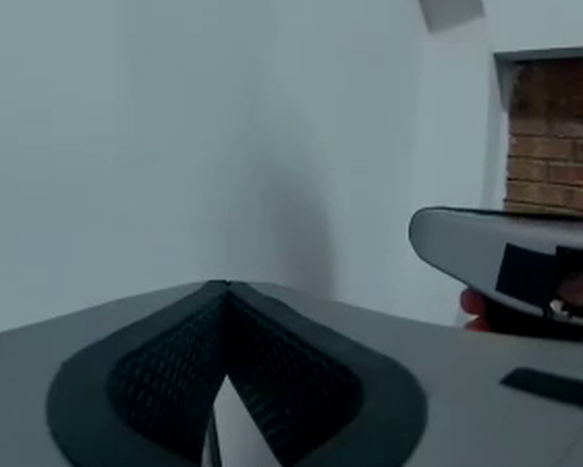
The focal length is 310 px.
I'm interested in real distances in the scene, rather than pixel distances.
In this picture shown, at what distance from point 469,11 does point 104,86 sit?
77.9 centimetres

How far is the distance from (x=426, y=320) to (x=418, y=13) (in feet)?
2.38

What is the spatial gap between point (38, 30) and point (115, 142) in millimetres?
120

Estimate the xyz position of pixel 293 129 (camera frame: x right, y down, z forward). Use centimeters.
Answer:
(0.6, -13.5, 40.2)

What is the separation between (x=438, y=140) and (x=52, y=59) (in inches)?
29.97

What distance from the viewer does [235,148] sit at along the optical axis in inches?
13.47

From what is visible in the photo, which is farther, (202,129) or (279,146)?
(279,146)

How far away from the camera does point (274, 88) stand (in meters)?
0.36

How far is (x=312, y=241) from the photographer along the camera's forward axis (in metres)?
0.50

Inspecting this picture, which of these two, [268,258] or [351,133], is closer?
[268,258]

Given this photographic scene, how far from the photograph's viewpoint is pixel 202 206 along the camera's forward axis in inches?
13.09

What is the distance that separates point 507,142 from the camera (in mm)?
770

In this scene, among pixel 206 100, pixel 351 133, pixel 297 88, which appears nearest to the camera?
pixel 206 100

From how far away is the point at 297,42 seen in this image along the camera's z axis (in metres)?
0.36

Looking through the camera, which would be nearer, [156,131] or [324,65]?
[156,131]

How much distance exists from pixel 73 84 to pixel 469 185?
0.76 meters

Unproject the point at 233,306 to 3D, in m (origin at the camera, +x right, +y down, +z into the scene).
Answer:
(-0.019, 0.025, 0.109)

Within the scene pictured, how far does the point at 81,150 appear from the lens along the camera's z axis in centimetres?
22.2

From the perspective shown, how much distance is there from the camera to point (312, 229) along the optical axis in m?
0.49

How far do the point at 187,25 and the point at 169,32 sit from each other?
2.3 centimetres

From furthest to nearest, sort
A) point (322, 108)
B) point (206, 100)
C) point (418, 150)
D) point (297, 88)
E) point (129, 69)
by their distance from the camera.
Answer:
point (418, 150) > point (322, 108) > point (297, 88) > point (206, 100) > point (129, 69)

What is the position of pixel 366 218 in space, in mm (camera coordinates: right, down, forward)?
(139, -24, 601)

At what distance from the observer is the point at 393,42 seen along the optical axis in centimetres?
54.4
